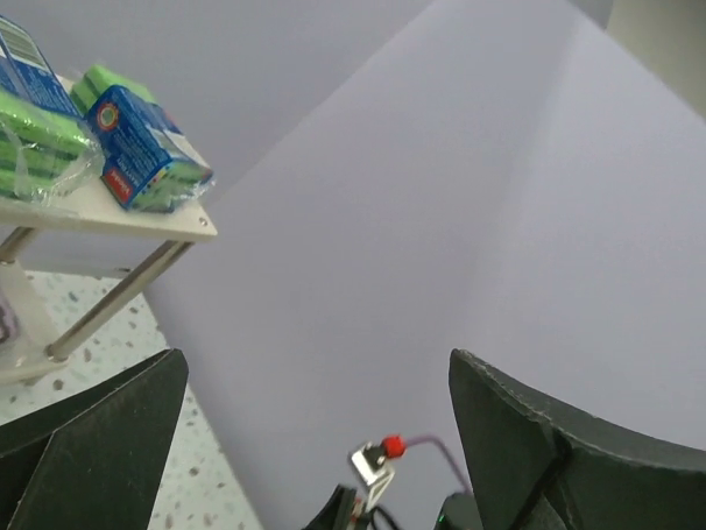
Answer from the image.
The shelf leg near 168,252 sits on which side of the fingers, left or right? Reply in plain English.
For the shelf leg near 168,252, it's left.
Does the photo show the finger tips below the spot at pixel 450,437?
No.
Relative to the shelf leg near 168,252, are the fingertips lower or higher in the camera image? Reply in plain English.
The fingertips are lower in the camera image.
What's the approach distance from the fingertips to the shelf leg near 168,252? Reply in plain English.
The shelf leg near 168,252: 30.2 cm.
